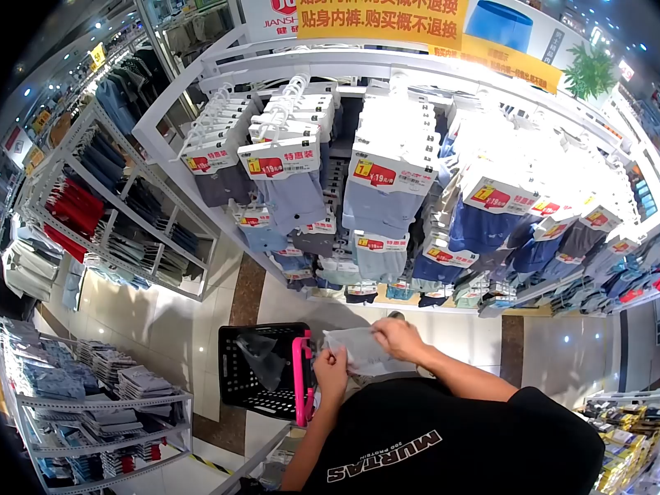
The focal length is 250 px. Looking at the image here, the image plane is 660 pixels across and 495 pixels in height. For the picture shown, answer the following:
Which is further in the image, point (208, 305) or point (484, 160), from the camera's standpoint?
point (208, 305)

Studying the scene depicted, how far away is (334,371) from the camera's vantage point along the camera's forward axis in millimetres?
472

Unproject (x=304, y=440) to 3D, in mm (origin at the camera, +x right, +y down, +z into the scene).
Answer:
(-59, 359, 373)

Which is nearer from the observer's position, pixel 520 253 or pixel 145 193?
pixel 520 253

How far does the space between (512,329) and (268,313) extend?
177.3cm

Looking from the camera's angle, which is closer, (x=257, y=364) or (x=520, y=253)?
(x=520, y=253)

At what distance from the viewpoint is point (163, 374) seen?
153.7cm

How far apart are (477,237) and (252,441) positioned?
203.5cm

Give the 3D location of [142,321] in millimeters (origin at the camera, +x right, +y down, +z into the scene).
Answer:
(-1793, 643, 1821)

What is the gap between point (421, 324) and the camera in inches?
57.66

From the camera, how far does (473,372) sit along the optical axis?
37.8 cm

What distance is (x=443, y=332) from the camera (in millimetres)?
1487

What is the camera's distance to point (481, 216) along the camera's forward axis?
13.83 inches

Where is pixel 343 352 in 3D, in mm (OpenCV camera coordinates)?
(26, 224, 507)

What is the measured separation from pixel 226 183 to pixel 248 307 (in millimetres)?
1361

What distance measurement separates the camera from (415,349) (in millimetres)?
440

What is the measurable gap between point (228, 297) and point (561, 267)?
6.493 feet

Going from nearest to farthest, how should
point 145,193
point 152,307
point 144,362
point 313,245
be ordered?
1. point 313,245
2. point 145,193
3. point 144,362
4. point 152,307

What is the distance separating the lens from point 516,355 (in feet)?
4.448

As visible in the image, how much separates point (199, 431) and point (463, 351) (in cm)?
210.0

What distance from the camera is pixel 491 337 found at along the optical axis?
1.454 metres

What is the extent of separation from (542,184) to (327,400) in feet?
1.899

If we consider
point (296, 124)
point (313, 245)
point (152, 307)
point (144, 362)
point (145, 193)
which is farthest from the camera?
point (152, 307)
